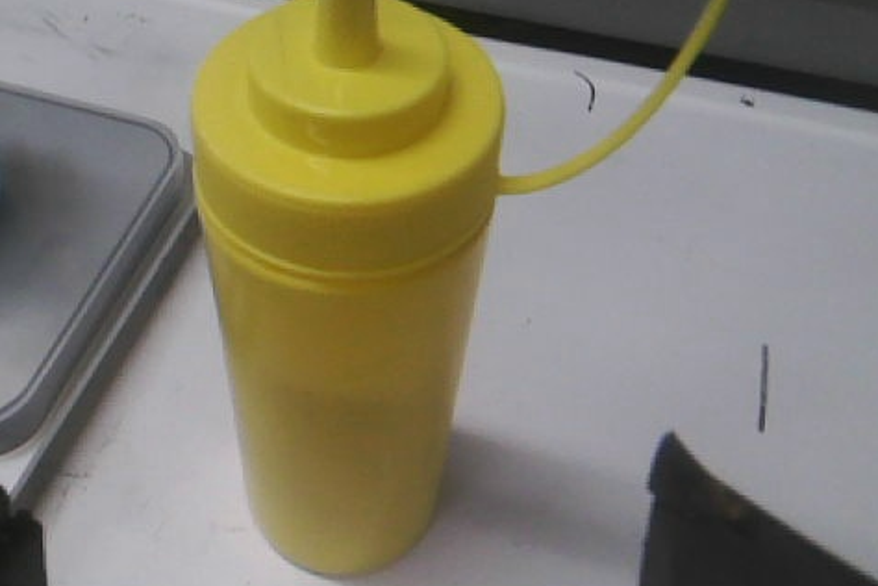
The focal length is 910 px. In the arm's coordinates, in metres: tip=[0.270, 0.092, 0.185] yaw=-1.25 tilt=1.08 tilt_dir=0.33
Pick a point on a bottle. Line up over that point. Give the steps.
Bottle: at (351, 112)
Going straight down, the gripper lands: below the picture
Offset right in the picture ≈ 0.003 m
Offset up in the picture ≈ 0.075 m
Picture right, in the arm's axes = (cos(yaw), sin(yaw)) = (cos(-1.25), sin(-1.25)) = (0.315, -0.949)
Picture up, in the arm's axes = (-sin(yaw), cos(yaw)) = (0.949, 0.315)
Move = offset right × picture right + offset up × picture up = 0.003 × (0.315, -0.949) + 0.075 × (0.949, 0.315) = (0.072, 0.021) m
Target = tip + move = (0.270, 0.092) + (0.072, 0.021) = (0.342, 0.113) m
Distance to move = √(0.072² + 0.021²) = 0.075 m
Lined up before moving (within 0.02 m)? 0.075 ≥ 0.02, so no
